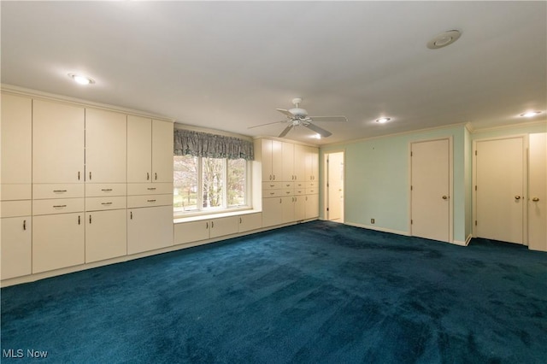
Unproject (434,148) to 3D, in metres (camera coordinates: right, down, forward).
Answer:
(3.42, -0.72, 4.63)

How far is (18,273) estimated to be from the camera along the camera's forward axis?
2.65 metres

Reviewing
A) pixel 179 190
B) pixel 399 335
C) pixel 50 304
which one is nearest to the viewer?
pixel 399 335

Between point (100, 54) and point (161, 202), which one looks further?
point (161, 202)

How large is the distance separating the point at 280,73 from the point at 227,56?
0.56m

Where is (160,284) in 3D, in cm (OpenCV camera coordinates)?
(-141, 127, 272)

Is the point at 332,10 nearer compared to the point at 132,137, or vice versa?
the point at 332,10

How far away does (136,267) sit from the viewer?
10.6 ft

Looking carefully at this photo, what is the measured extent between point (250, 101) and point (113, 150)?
88.0 inches

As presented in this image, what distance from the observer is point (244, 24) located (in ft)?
5.13

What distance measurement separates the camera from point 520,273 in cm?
300

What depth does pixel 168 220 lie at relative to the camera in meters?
3.90

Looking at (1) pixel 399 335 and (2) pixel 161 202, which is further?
(2) pixel 161 202

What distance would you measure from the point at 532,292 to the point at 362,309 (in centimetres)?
206

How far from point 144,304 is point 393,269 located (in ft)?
10.5

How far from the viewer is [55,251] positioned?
2877 millimetres

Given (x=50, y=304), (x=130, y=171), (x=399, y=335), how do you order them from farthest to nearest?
(x=130, y=171)
(x=50, y=304)
(x=399, y=335)

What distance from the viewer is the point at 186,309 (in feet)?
7.18

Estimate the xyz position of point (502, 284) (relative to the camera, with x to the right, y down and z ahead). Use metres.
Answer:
(2.82, 1.26, 2.69)

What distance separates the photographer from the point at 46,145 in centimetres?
283

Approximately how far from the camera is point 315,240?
183 inches

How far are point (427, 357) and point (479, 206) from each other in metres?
4.69

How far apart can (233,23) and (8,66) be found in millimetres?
2394
